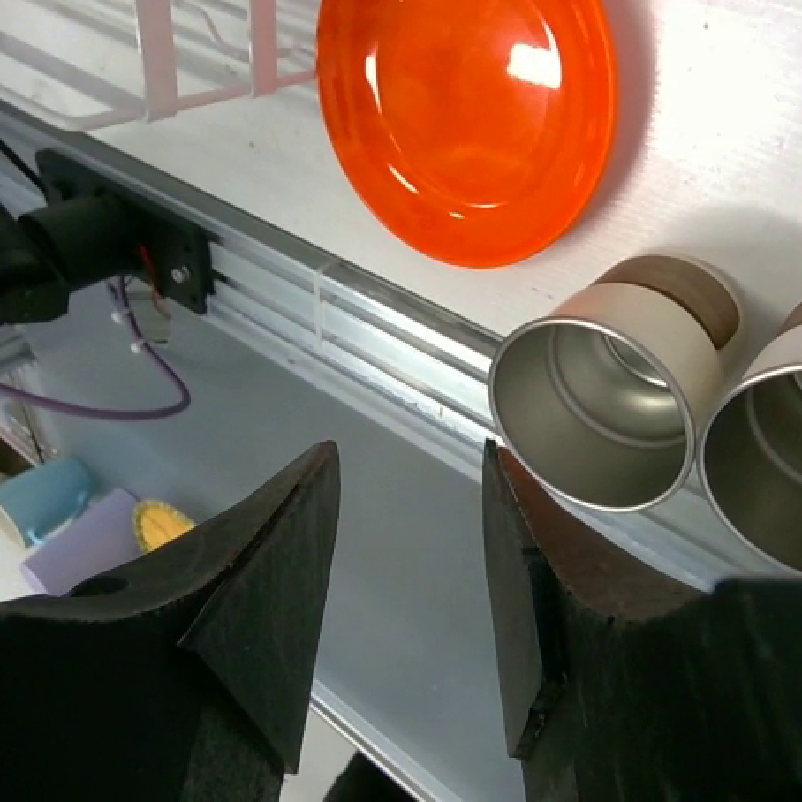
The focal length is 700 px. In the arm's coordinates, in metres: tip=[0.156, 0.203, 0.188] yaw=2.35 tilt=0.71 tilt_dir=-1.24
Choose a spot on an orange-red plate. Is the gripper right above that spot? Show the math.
Orange-red plate: at (463, 87)
Where the gripper would land: (706, 216)
Error right in the picture ≈ -0.110 m
Error up in the picture ≈ 0.035 m
Picture right, in the arm's axes = (cos(yaw), sin(yaw)) = (cos(2.35), sin(2.35)) = (-0.703, 0.711)
Picture up, in the arm's axes = (-sin(yaw), cos(yaw)) = (-0.711, -0.703)
Move = error right × picture right + error up × picture up = -0.110 × (-0.703, 0.711) + 0.035 × (-0.711, -0.703) = (0.052, -0.103) m
Target = tip + move = (0.156, 0.203) + (0.052, -0.103) = (0.208, 0.100) m
Distance to move = √(0.052² + (-0.103)²) = 0.115 m
Lined up (within 0.02 m)? 0.115 ≥ 0.02, so no
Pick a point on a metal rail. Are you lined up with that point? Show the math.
Metal rail: at (366, 317)
Where the gripper would land: (706, 216)
Error right in the picture ≈ -0.182 m
Error up in the picture ≈ -0.104 m
Picture right, in the arm's axes = (cos(yaw), sin(yaw)) = (cos(2.35), sin(2.35)) = (-0.703, 0.711)
Picture up, in the arm's axes = (-sin(yaw), cos(yaw)) = (-0.711, -0.703)
Move = error right × picture right + error up × picture up = -0.182 × (-0.703, 0.711) + (-0.104) × (-0.711, -0.703) = (0.202, -0.056) m
Target = tip + move = (0.156, 0.203) + (0.202, -0.056) = (0.358, 0.147) m
Distance to move = √(0.202² + (-0.056)²) = 0.210 m
Lined up (within 0.02 m)? 0.210 ≥ 0.02, so no
